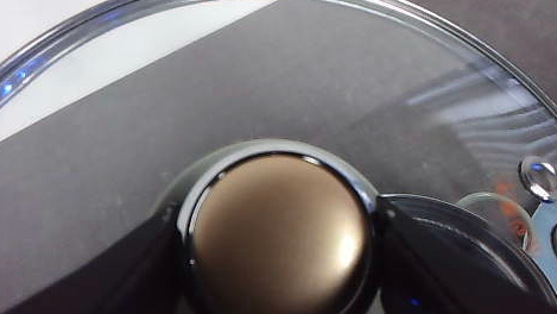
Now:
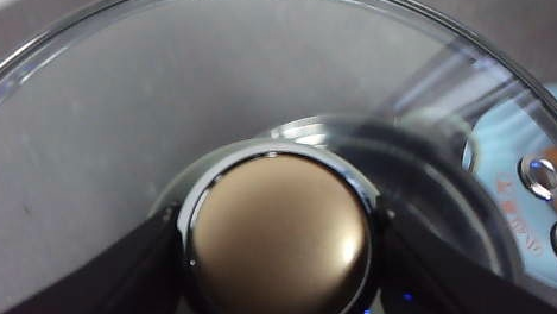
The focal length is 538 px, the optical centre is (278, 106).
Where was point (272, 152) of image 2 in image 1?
moved
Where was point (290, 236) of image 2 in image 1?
moved
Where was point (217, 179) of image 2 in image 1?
moved
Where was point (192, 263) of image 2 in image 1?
on the gripper
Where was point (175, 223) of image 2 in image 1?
on the gripper
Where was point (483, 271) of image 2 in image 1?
on the gripper
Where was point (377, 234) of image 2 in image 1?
on the gripper
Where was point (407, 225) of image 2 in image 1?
on the gripper
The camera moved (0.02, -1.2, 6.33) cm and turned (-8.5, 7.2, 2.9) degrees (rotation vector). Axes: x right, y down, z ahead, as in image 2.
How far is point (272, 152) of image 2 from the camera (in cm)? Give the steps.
Match in image 1: it moved, so can't triangulate
Depth by eye ≈ 11.8 cm
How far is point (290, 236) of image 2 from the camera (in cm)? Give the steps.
Match in image 1: it moved, so can't triangulate
Depth by eye ≈ 10.8 cm
